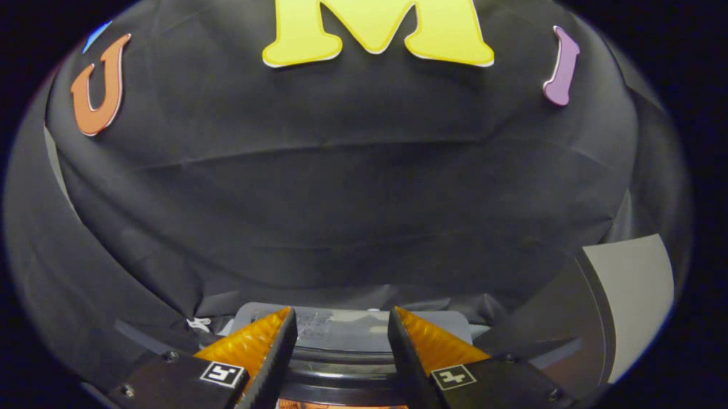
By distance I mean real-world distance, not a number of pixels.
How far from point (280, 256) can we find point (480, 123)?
62.9 centimetres

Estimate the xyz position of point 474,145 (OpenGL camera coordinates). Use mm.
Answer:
(224, 139, -420)

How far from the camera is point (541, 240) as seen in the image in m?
0.61

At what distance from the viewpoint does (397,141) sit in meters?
0.40

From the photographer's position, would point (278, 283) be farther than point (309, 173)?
Yes

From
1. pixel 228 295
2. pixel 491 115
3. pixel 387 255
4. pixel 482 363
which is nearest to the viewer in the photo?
pixel 482 363

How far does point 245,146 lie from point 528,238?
84.3 centimetres

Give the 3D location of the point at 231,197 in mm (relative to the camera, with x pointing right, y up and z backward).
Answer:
(-288, 22, -452)

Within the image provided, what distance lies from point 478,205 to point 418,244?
8.29 inches

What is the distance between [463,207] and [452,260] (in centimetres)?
26.5

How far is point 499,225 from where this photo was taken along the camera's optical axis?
60.4 centimetres

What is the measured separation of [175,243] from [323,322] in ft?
1.94

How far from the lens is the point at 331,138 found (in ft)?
1.26

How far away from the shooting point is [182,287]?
671 mm

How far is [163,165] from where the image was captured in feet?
1.18

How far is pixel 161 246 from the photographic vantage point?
0.54m

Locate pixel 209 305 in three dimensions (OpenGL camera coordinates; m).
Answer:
(-0.692, -0.510, -0.777)

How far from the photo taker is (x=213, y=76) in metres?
0.27

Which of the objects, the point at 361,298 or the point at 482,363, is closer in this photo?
the point at 482,363

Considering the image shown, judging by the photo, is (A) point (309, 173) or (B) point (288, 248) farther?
(B) point (288, 248)

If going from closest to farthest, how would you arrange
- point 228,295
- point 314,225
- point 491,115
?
point 491,115, point 314,225, point 228,295

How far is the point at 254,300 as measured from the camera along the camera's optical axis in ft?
2.70

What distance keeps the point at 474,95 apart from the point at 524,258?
2.216 ft
